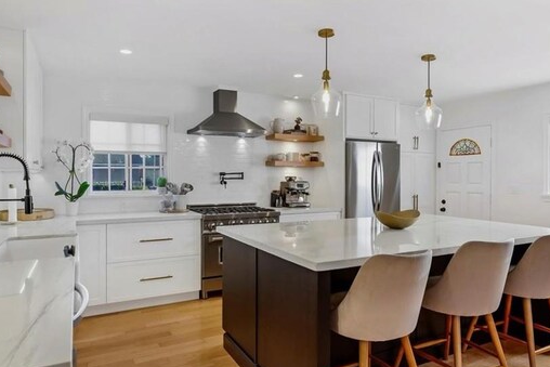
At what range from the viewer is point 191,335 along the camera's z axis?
3.10 metres

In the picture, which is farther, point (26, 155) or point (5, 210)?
point (5, 210)

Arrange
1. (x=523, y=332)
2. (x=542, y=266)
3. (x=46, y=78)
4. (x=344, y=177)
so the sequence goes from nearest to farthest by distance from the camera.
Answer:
(x=542, y=266)
(x=523, y=332)
(x=46, y=78)
(x=344, y=177)

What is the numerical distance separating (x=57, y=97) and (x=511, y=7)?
4.16m

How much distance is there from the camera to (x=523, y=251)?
9.30 feet

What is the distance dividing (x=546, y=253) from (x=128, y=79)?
13.6ft

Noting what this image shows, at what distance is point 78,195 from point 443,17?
11.8ft

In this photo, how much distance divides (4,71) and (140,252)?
6.39 ft

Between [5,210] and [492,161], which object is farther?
[492,161]

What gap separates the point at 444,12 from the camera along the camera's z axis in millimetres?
2491

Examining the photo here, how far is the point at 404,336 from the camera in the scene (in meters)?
1.89

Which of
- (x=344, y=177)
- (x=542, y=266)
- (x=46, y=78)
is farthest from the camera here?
(x=344, y=177)

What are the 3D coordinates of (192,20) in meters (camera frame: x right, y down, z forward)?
(-0.58, -1.15, 2.60)

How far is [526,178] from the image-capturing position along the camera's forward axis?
4615 millimetres

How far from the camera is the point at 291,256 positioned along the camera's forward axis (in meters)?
1.86

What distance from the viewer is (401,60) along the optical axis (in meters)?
3.53

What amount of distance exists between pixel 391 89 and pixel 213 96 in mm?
2238

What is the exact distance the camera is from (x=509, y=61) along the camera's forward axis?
3.55 meters

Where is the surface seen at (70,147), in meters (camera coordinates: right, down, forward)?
(-2.21, -0.39, 4.01)

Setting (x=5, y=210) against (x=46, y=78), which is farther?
(x=46, y=78)

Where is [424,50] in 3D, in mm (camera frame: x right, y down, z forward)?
(1301, -1158, 3245)

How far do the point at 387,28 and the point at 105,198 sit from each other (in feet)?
11.0

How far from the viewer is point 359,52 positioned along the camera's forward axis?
3299mm
